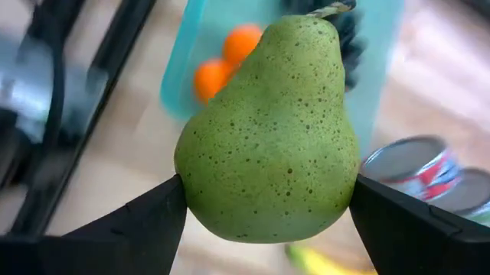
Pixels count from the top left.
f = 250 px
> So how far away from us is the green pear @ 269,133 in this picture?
8.5 cm
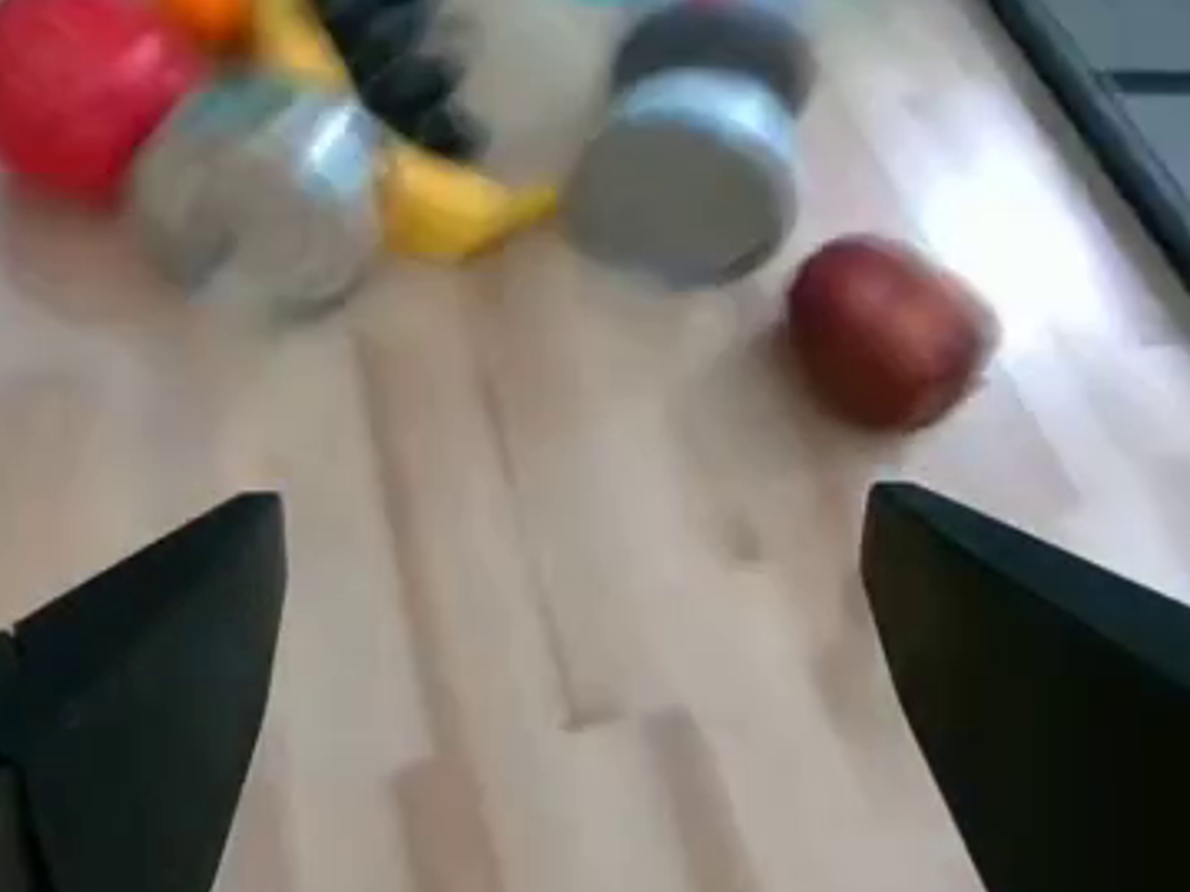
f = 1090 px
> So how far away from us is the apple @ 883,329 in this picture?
38.3 cm
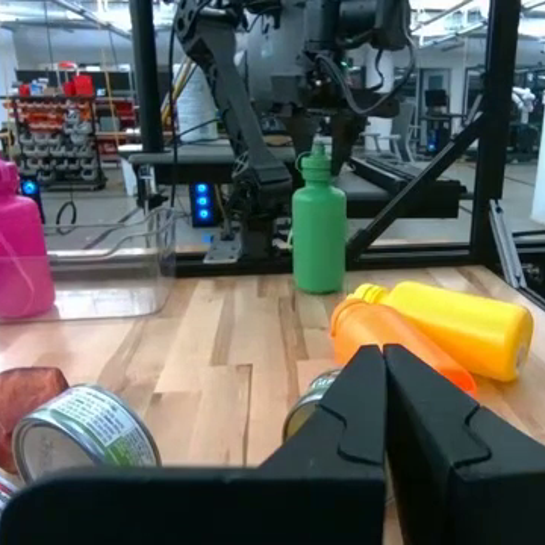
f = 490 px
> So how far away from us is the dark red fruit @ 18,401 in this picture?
33.4 cm
